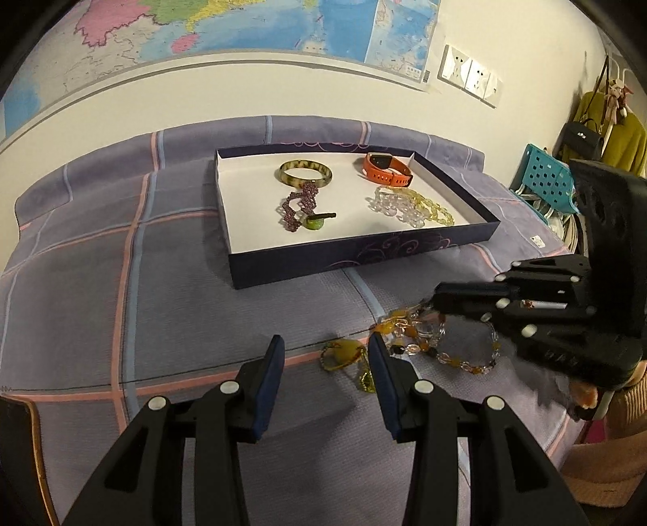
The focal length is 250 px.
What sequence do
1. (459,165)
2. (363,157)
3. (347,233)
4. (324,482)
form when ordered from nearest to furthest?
1. (324,482)
2. (347,233)
3. (363,157)
4. (459,165)

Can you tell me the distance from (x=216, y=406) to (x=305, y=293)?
4.14 inches

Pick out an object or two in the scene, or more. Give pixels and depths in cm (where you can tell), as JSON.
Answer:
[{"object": "amber bead necklace", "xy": [445, 344]}, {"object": "orange watch", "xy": [385, 168]}, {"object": "green bangle", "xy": [305, 173]}, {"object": "bag", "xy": [582, 141]}, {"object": "dark blue tray", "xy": [364, 259], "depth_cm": 18.8}, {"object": "teal basket", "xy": [543, 178]}]

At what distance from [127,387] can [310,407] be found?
106 millimetres

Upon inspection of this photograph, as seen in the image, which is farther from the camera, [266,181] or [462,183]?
[462,183]

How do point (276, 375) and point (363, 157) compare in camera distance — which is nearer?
point (276, 375)

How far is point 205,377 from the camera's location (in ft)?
0.378

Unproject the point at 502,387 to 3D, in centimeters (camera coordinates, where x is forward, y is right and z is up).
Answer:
(13.6, 13.2, -8.0)

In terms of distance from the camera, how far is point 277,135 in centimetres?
32.7

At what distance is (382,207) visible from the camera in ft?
0.835

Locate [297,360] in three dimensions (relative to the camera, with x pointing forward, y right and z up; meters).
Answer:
(0.133, -0.015, -0.045)

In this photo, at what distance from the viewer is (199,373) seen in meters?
0.116

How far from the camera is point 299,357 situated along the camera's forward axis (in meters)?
0.134

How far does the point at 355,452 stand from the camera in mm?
103

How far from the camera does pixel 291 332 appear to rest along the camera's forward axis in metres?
0.144

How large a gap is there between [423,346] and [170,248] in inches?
7.94

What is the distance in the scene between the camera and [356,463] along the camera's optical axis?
99mm

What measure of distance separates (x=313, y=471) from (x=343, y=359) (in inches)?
2.53
